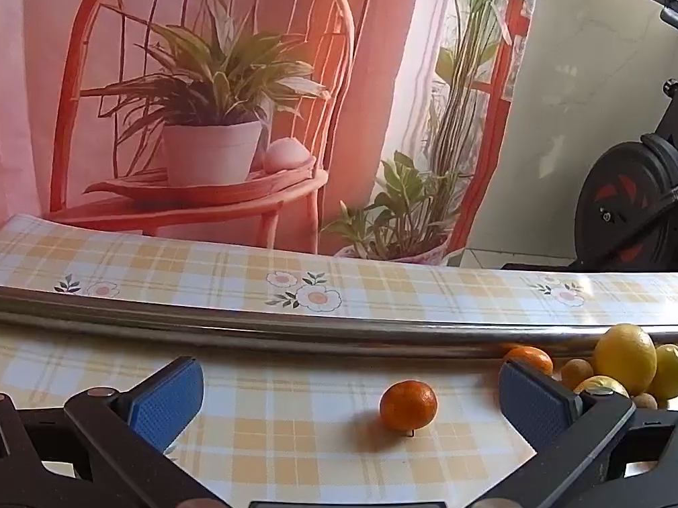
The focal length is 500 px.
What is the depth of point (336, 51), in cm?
66.4
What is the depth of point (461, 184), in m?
1.03
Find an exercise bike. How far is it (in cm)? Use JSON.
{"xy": [647, 207], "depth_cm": 114.4}
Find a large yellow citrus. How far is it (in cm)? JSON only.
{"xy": [625, 355], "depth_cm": 33.5}
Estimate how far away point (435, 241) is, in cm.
105.2
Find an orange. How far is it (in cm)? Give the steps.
Location: (408, 404)
Endpoints: (379, 406), (437, 406)
Span in the image = 437 − 379 = 58 px
Real span ≈ 3.5 cm
Depth = focal length × real span / span in the image = 500 × 3.5 / 58 = 30.2 cm
